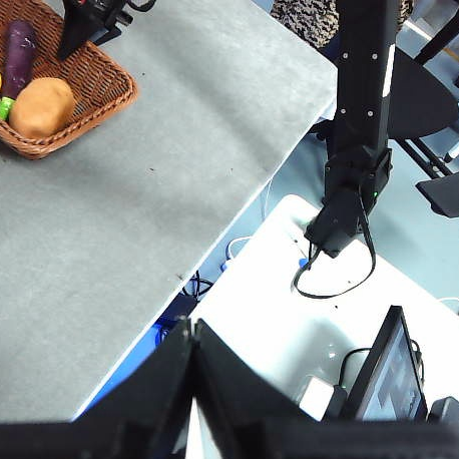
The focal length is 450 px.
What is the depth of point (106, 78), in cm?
56.7
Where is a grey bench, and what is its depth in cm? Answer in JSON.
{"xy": [65, 232], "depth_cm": 51.0}
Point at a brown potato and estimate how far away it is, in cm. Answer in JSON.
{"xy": [41, 107], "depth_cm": 51.7}
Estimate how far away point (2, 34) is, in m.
0.616
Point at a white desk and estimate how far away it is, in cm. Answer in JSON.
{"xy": [286, 311], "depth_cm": 57.1}
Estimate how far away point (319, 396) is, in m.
0.393
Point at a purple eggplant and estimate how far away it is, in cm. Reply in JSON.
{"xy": [18, 56], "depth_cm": 56.7}
